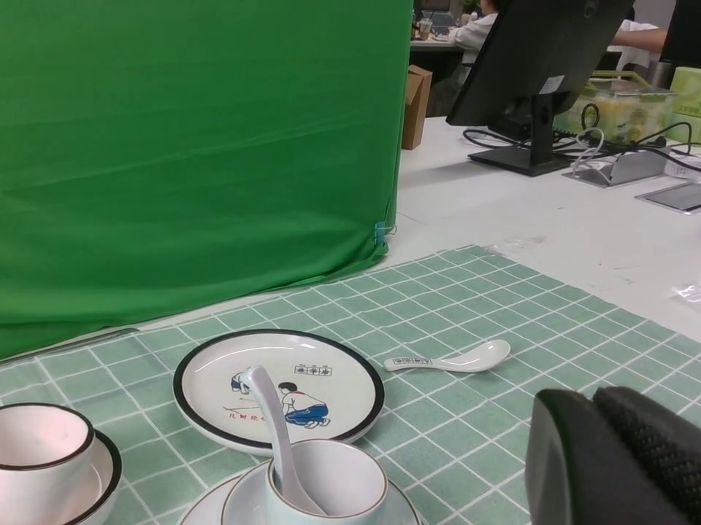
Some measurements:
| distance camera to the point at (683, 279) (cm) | 101.9 |
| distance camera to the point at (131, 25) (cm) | 59.9 |
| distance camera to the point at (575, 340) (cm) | 80.0 |
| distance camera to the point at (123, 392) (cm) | 59.0 |
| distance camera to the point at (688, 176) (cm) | 165.9 |
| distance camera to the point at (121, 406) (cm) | 57.0 |
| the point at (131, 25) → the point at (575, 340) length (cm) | 59.6 |
